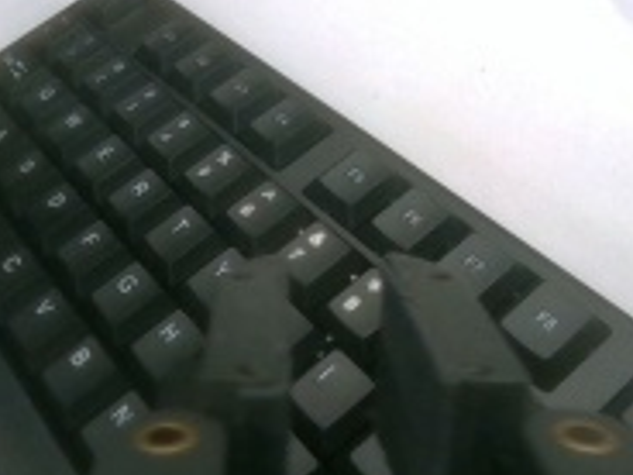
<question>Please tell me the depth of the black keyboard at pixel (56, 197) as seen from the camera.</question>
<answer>19.7 cm or so.</answer>
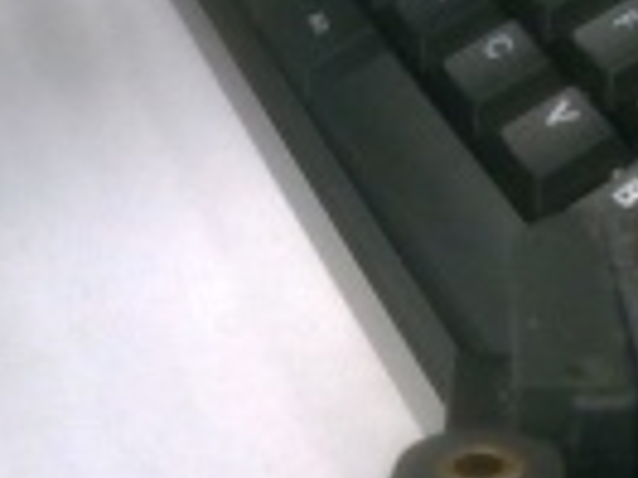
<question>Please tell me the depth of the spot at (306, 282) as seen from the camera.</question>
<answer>18.0 cm or so.</answer>
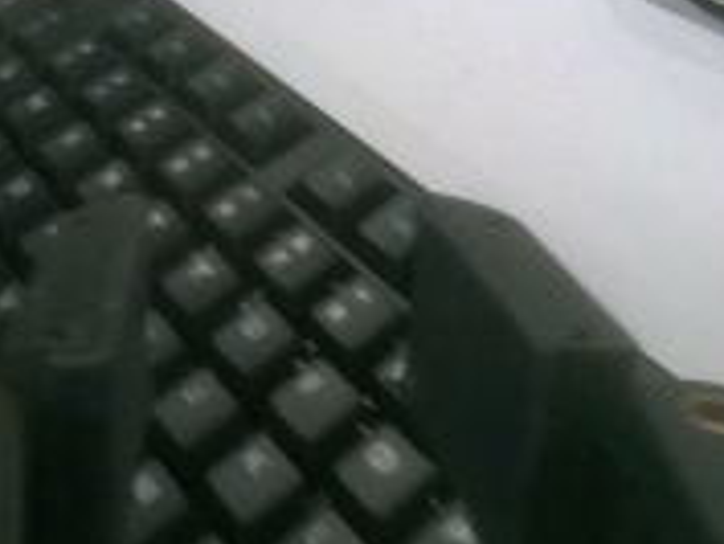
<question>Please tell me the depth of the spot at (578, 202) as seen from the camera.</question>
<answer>23.3 cm or so.</answer>
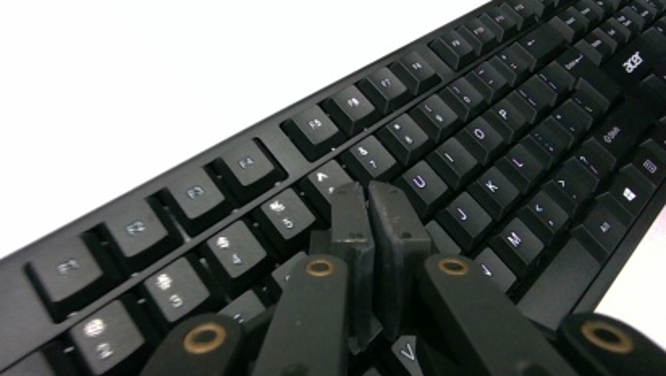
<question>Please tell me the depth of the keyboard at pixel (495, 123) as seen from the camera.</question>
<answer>14.7 cm or so.</answer>
